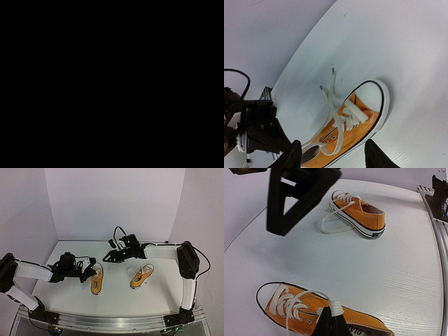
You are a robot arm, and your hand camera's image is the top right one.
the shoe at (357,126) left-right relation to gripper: right
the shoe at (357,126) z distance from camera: 20 centimeters
